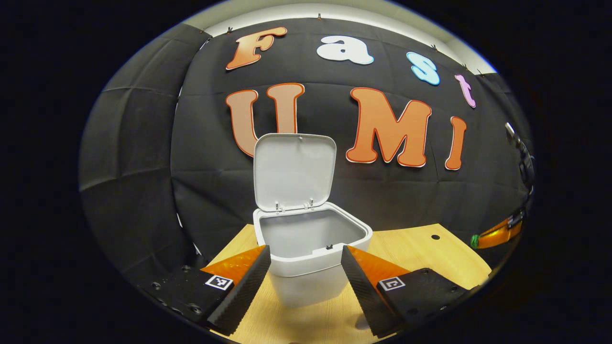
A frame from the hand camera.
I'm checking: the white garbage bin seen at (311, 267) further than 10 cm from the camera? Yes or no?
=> yes
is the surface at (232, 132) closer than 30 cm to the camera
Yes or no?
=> no
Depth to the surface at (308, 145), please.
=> 35.4 cm
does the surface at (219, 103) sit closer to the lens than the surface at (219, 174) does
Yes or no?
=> yes
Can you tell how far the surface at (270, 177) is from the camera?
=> 34.8 cm
